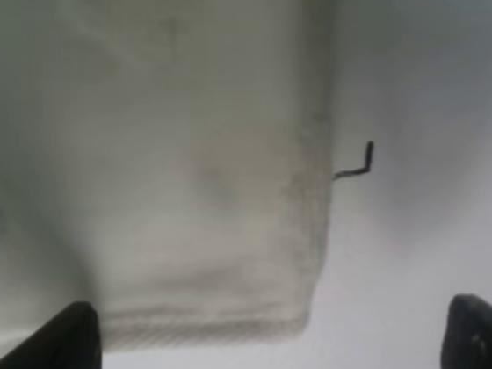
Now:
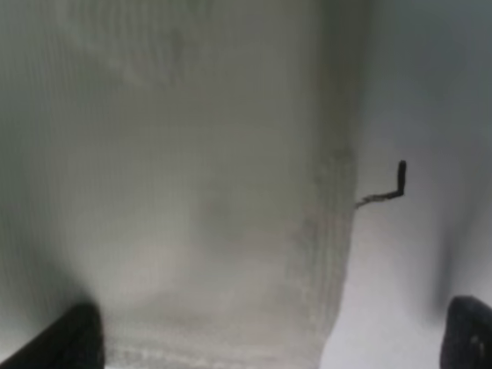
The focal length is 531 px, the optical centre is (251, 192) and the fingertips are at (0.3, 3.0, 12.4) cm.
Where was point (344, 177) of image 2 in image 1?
[324, 138]
